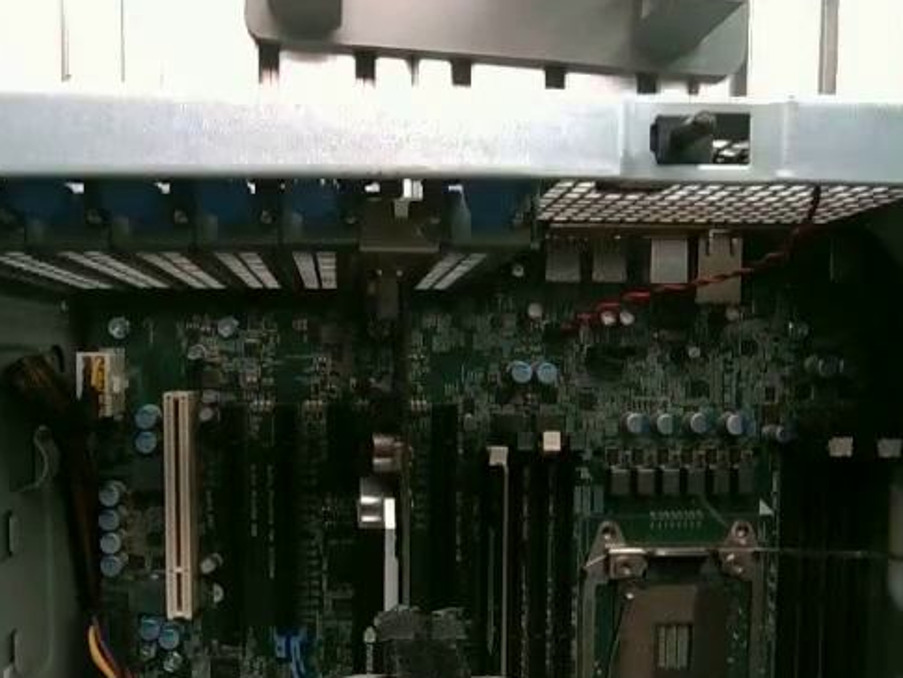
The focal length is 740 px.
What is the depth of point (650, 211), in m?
0.24
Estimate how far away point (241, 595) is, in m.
0.29
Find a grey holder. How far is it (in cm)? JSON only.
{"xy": [669, 15], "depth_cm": 27.8}
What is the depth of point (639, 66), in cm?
30.4
